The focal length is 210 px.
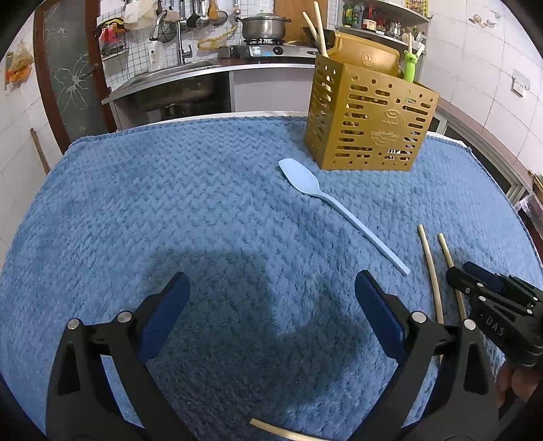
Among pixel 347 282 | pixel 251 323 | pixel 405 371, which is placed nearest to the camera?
pixel 405 371

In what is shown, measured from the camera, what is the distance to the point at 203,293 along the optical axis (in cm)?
14.1

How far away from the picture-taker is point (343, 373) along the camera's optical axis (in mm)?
105

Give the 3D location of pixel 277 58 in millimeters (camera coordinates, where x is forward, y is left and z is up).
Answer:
(845, -34, 800)

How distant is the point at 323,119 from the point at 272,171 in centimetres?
8.4

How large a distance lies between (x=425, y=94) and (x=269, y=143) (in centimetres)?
21.8

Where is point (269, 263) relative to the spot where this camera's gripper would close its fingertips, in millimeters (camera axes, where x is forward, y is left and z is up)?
(30, 1, -2)

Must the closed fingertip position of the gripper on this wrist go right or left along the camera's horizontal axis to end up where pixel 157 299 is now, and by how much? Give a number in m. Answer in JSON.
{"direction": "left", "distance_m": 0.050}

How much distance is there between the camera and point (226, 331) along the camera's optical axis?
12.4cm

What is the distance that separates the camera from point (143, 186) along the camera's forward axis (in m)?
0.214

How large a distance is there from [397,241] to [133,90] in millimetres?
1047

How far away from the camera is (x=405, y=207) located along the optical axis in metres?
0.208

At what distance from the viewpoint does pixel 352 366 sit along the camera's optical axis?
10.8 centimetres

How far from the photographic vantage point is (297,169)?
0.735 feet

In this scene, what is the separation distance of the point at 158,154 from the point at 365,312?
0.298 meters

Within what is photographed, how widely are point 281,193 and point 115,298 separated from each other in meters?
0.185

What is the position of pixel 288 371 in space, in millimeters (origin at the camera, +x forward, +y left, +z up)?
(107, -11, -100)

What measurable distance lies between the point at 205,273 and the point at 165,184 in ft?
0.406

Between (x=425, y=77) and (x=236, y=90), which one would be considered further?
(x=425, y=77)

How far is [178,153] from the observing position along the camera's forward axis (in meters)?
0.256

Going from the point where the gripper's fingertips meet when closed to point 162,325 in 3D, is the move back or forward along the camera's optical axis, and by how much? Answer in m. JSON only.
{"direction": "back", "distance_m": 0.057}

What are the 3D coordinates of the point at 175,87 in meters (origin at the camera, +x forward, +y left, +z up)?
(0.786, 0.458, 0.614)

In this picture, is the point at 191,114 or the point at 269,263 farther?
the point at 191,114

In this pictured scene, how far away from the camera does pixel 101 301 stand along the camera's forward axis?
12.4 cm

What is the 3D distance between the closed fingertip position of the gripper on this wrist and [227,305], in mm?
42

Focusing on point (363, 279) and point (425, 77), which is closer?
point (363, 279)

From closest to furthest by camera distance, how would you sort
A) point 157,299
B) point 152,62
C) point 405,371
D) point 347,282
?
point 405,371 < point 157,299 < point 347,282 < point 152,62
